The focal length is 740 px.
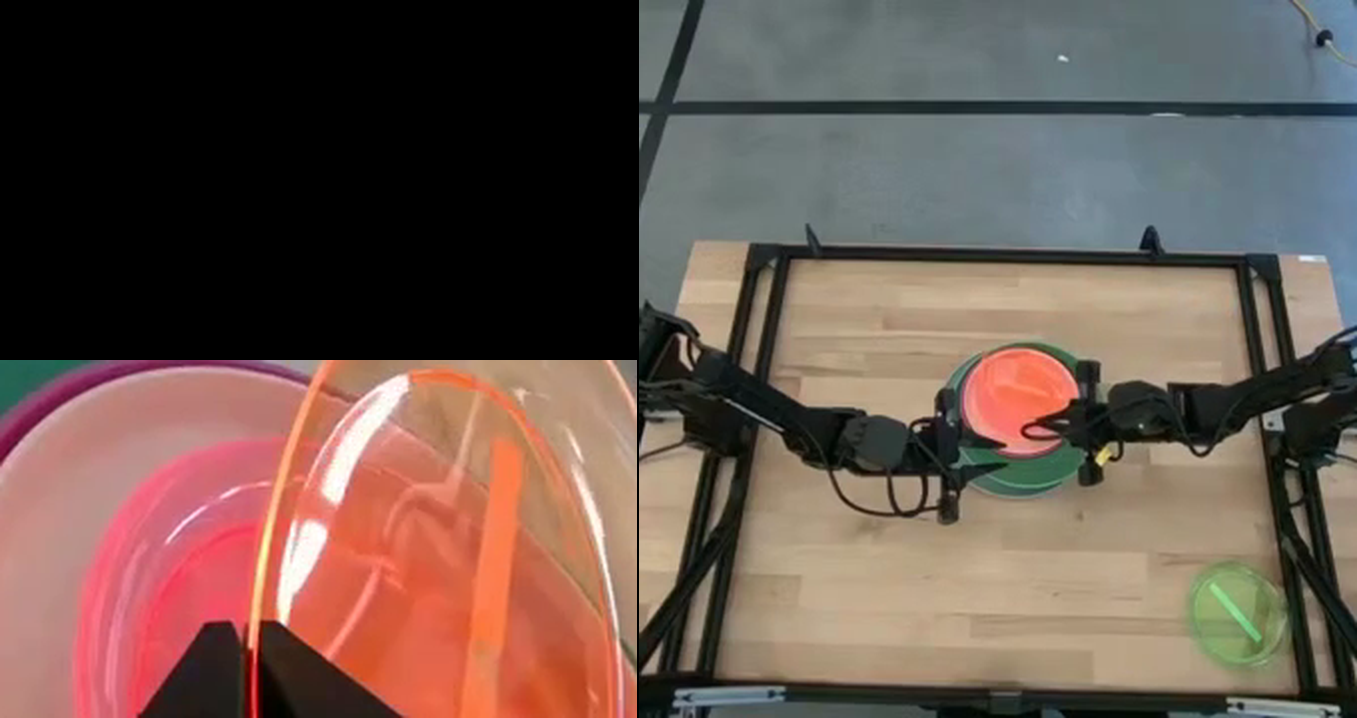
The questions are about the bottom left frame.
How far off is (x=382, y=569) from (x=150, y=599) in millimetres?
47

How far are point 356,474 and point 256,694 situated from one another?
0.070m

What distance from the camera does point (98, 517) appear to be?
0.490ft

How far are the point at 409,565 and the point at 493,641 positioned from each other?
2.4 cm

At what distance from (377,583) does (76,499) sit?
0.063 meters

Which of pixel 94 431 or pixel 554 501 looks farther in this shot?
pixel 554 501

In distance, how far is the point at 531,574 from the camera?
0.171 metres

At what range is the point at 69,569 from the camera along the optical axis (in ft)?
0.456

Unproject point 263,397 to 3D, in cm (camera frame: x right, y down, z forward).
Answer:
(-1.5, -3.8, 19.7)

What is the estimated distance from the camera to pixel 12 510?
13.5 cm

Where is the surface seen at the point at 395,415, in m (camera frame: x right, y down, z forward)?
(0.015, -0.025, 0.158)

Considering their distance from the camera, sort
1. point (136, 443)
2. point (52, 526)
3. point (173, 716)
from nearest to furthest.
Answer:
point (173, 716), point (52, 526), point (136, 443)

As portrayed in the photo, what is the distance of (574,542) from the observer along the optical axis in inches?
7.11

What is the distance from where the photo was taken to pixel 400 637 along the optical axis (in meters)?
0.146

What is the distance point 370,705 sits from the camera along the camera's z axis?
0.080 metres

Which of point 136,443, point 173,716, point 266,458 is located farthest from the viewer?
point 266,458

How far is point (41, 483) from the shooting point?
0.468 feet

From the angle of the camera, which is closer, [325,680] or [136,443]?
[325,680]

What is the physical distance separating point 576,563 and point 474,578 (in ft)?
0.103

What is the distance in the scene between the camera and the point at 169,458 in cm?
16.9

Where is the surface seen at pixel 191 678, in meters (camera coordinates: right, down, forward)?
(-0.014, 0.016, 0.083)

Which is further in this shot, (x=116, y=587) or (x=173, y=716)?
(x=116, y=587)

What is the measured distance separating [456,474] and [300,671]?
89 mm
